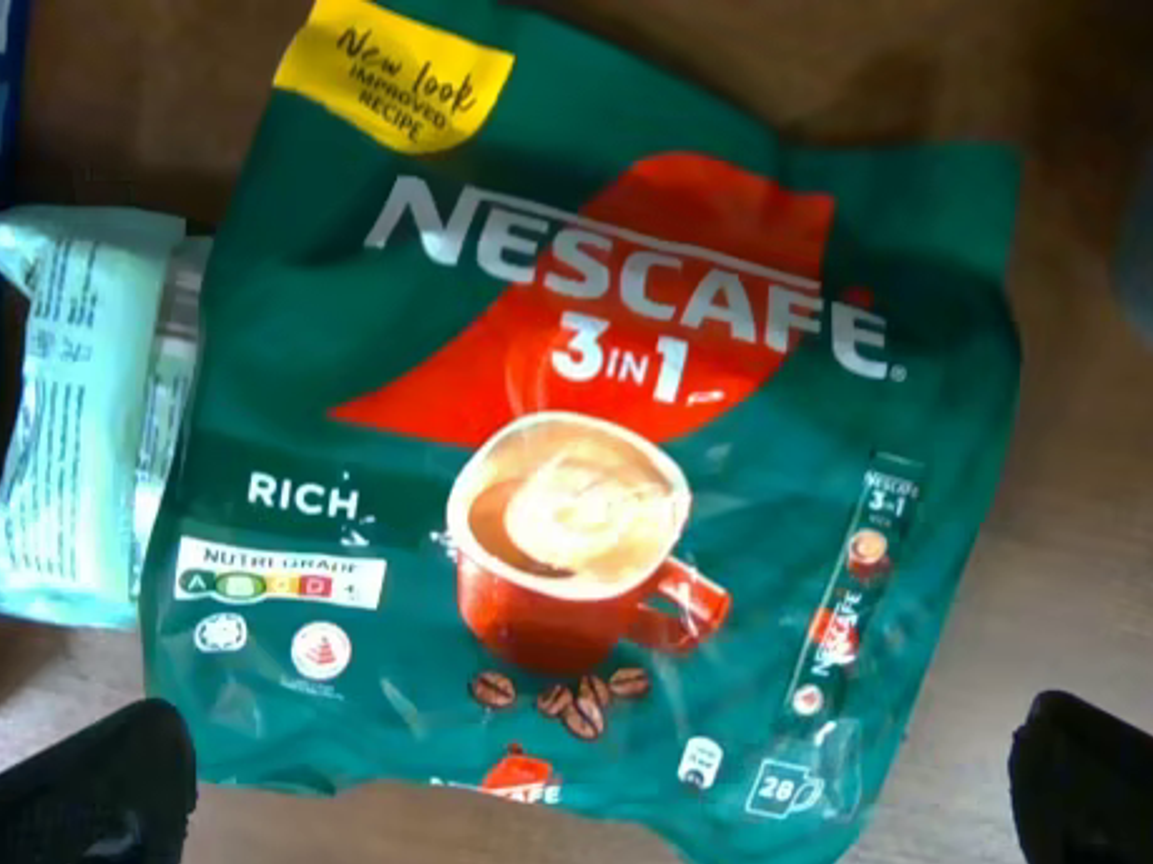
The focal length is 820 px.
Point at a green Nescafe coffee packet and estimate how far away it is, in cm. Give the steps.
Position in the image: (599, 425)
Opposite edges: (201, 357), (975, 533)
Apparent span = √((975 - 201)² + (533 - 357)²) = 794 px
Actual span ≈ 18.9 cm
Distance from the camera = focal length × actual span / apparent span = 820 × 18.9 / 794 = 19.5 cm
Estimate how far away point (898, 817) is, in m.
0.298
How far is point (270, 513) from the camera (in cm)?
18.7
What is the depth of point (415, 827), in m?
0.287
